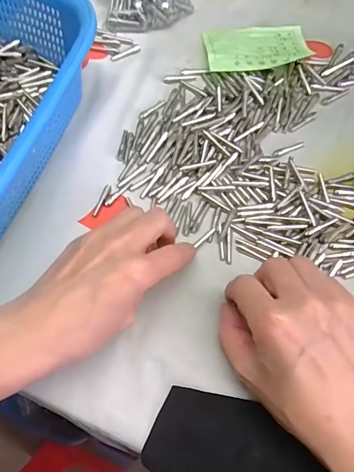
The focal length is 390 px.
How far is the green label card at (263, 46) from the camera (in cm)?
35.8
